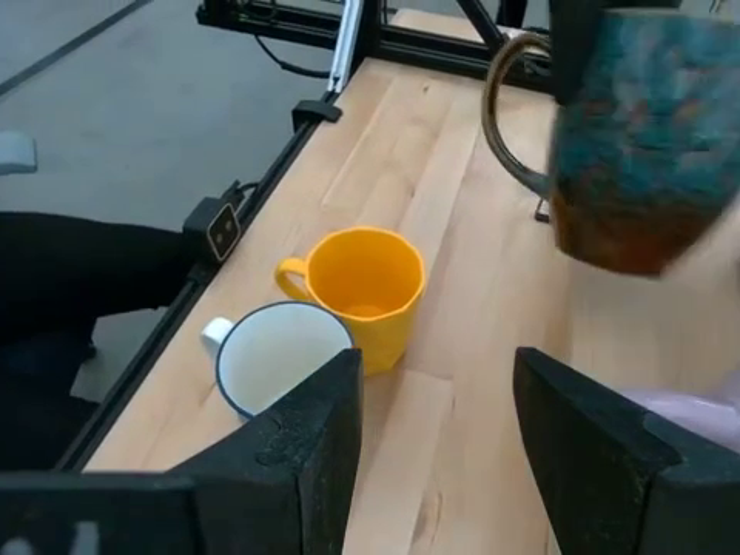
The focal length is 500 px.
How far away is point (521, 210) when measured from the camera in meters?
0.553

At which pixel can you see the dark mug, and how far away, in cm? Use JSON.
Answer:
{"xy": [660, 131], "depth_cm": 21.5}

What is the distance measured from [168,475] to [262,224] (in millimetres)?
510

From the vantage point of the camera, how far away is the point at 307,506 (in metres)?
0.063

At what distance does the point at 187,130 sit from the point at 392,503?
1.968 m

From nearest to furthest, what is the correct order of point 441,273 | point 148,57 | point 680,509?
point 680,509, point 441,273, point 148,57

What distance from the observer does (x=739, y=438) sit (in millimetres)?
136

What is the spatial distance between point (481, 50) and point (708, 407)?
70.9 cm

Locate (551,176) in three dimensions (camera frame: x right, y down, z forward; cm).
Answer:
(9.7, -5.4, 26.3)

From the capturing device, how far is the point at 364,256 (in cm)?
40.9

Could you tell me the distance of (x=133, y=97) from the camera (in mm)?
2163

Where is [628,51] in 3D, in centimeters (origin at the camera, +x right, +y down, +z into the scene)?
(11.1, -9.7, 20.8)

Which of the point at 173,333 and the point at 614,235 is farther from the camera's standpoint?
the point at 173,333

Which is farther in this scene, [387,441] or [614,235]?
[387,441]

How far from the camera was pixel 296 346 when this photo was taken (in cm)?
32.4

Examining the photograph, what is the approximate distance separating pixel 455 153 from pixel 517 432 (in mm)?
355

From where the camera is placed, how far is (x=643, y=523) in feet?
0.195

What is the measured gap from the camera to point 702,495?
49mm
